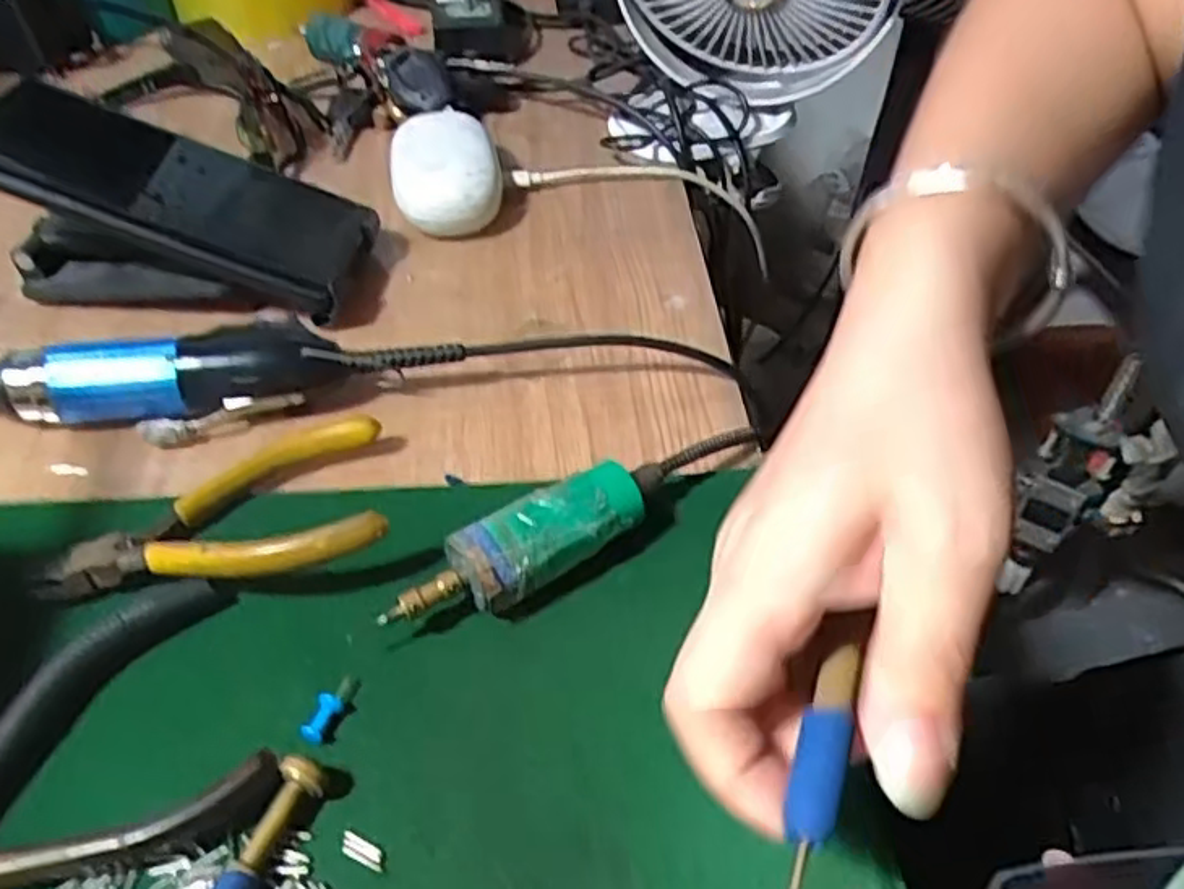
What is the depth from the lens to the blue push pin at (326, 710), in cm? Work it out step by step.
Opposite edges: (349, 676), (311, 743)
True span parallel to the image plane ≈ 2.4 cm
Span in pixels = sqrt((349 - 311)^2 + (743 - 676)^2) = 77 px
Focal length ≈ 910 px
Distance = focal length * true span / span in pixels = 910 * 2.4 / 77 = 28.4 cm
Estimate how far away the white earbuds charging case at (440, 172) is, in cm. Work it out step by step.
Opposite edges: (448, 107), (448, 238)
True span parallel to the image plane ≈ 7.0 cm
Span in pixels = 238 - 107 = 131 px
Distance = focal length * true span / span in pixels = 910 * 7.0 / 131 = 48.6 cm
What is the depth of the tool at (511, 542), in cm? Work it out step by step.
Opposite edges: (377, 622), (639, 485)
True span parallel to the image plane ≈ 9.9 cm
Span in pixels = sqrt((639 - 377)^2 + (622 - 485)^2) = 296 px
Distance = focal length * true span / span in pixels = 910 * 9.9 / 296 = 30.4 cm
